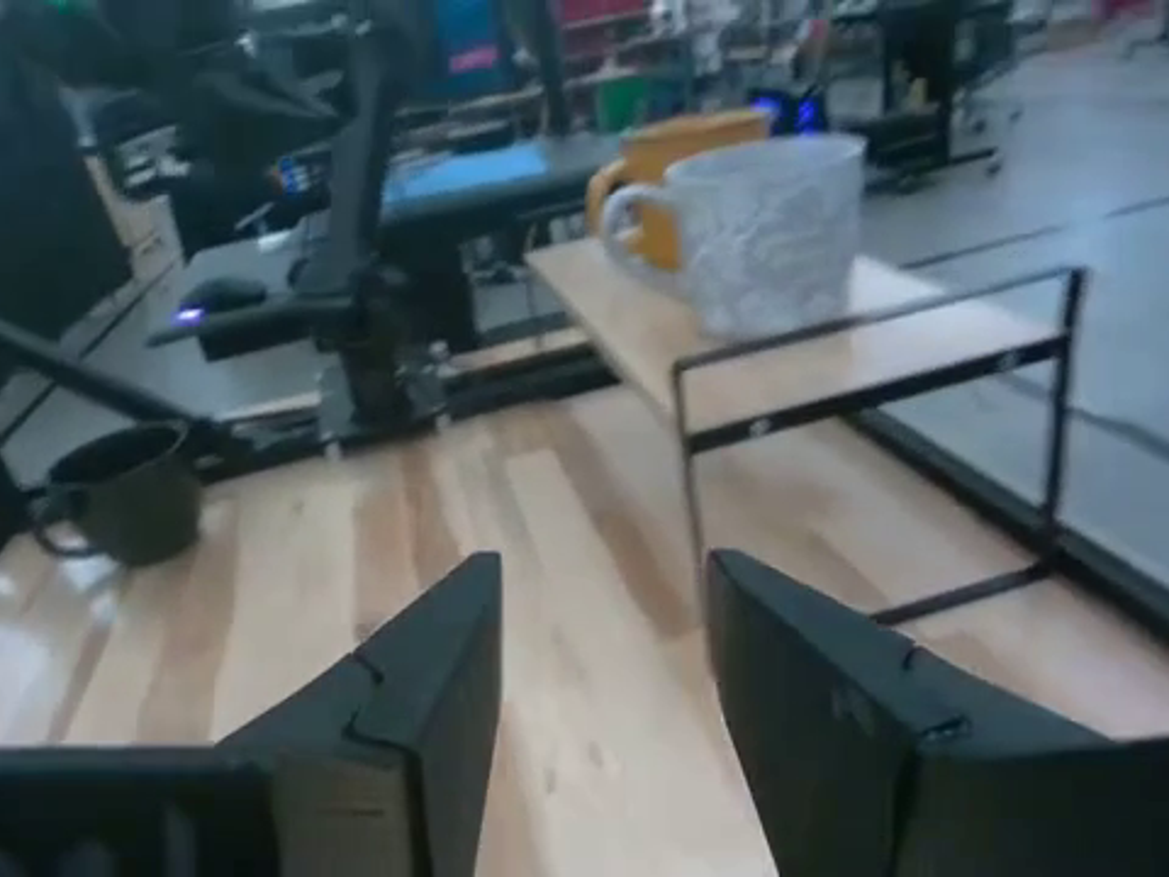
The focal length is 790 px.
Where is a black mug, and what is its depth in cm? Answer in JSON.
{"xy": [122, 486], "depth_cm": 59.7}
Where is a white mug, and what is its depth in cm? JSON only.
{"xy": [761, 198], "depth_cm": 39.4}
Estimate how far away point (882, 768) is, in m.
0.062
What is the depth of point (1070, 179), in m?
3.963
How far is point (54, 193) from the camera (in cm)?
370.5
